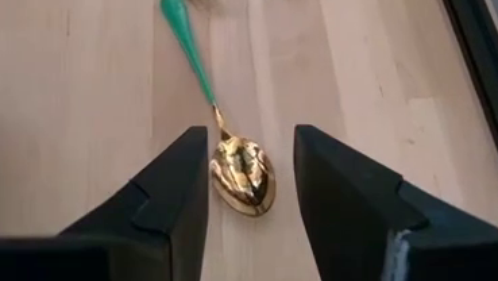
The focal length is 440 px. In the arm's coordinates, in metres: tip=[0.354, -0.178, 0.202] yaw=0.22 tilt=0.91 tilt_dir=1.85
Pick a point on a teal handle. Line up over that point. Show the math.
Teal handle: at (189, 50)
Going straight down, the gripper lands at: (246, 268)
Gap right in the picture: about -0.040 m
Gap up in the picture: about 0.162 m
Picture right, in the arm's axes = (cos(yaw), sin(yaw)) = (cos(0.22), sin(0.22)) = (0.976, 0.218)
Picture up, in the arm's axes = (-sin(yaw), cos(yaw)) = (-0.218, 0.976)
Move = gap right * picture right + gap up * picture up = -0.040 * (0.976, 0.218) + 0.162 * (-0.218, 0.976) = (-0.074, 0.149) m
New position = tip + move = (0.354, -0.178) + (-0.074, 0.149) = (0.280, -0.029) m
Distance to move = sqrt((-0.074)^2 + 0.149^2) = 0.166 m
Lined up already (within 0.02 m)? 0.166 >= 0.02, so no
